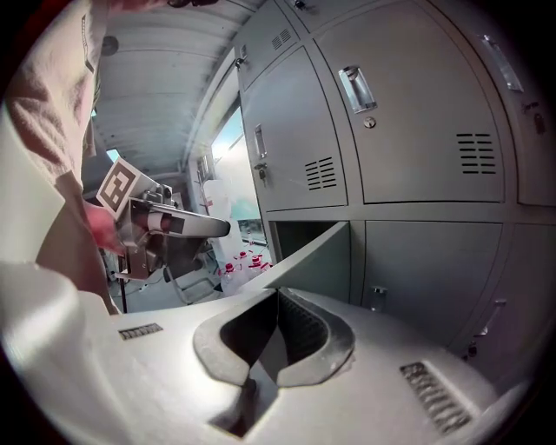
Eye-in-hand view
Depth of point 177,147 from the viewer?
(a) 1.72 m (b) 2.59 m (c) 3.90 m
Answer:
b
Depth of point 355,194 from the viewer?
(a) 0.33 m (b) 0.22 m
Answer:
b
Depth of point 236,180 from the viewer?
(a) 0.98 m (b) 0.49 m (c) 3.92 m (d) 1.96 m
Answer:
d
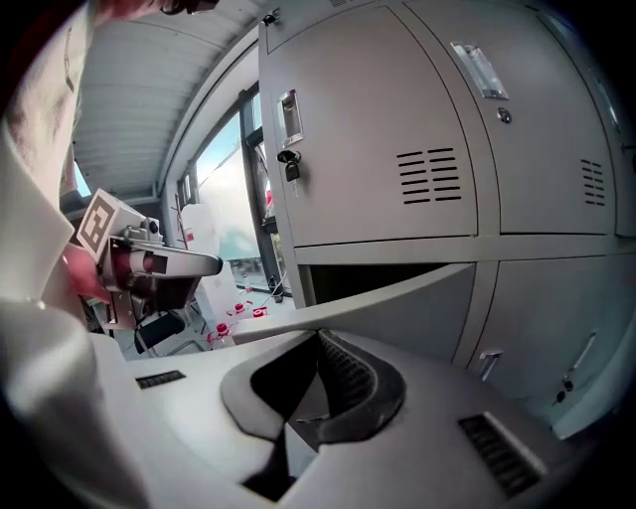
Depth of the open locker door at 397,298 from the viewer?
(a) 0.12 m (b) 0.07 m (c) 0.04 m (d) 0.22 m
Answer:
a
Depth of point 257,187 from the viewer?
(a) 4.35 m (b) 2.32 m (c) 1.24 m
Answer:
c
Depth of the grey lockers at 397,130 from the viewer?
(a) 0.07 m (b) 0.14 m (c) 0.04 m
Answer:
b
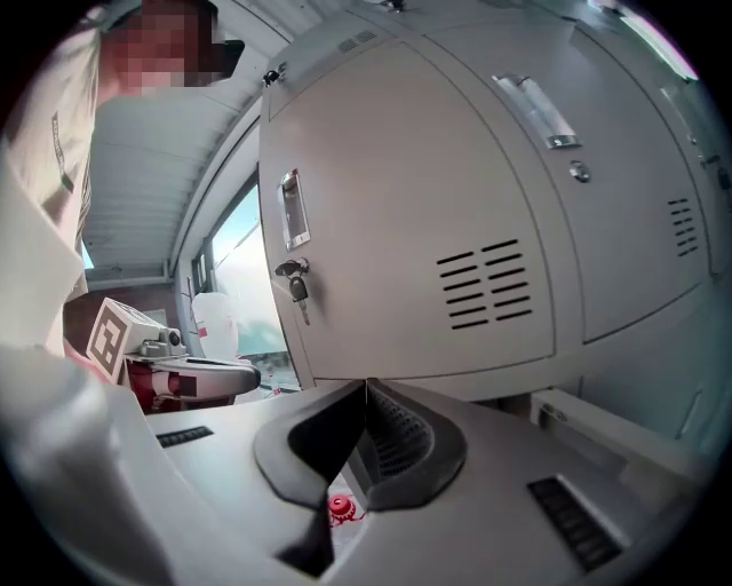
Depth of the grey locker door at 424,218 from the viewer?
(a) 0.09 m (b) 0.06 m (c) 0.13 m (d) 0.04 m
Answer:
c
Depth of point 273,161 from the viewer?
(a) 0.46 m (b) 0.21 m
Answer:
b
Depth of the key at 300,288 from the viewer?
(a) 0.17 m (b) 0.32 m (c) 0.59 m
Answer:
a
